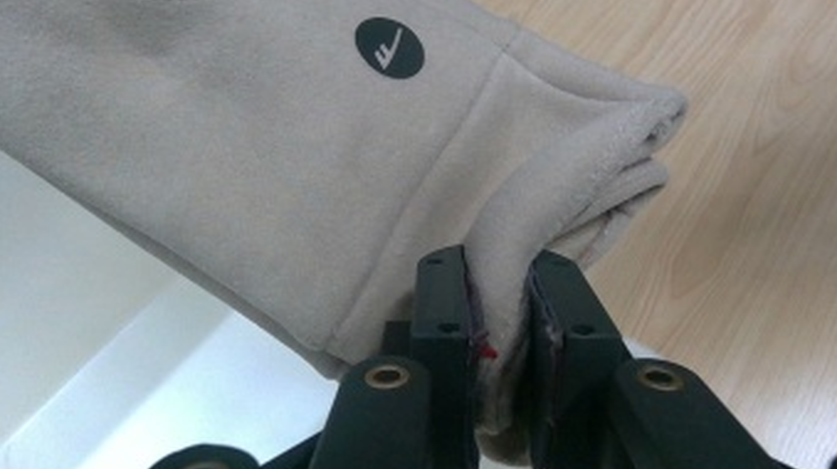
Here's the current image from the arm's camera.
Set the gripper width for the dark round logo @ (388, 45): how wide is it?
approximately 2.1 cm

